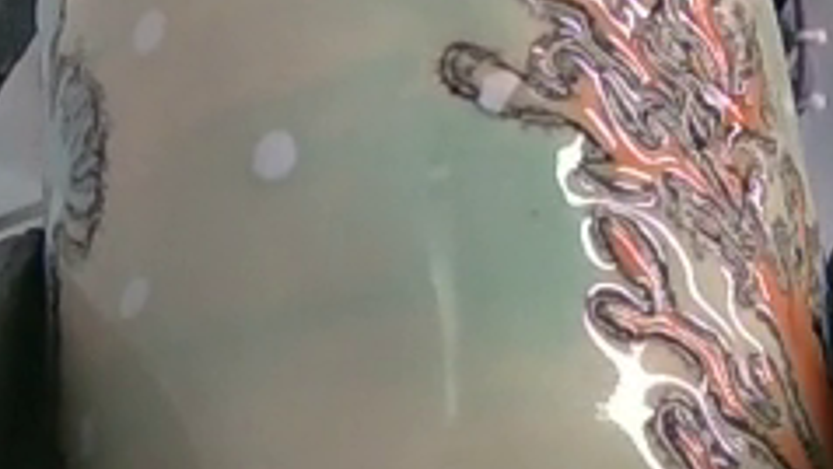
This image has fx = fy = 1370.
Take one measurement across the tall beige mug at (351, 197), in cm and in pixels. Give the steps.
Physical span ≈ 7.3 cm
Opposite edges: (53, 232), (797, 146)
Span in the image = √((797 - 53)² + (232 - 146)²) = 749 px
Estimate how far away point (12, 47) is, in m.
0.359
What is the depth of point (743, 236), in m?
0.122
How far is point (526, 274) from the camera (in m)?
0.111
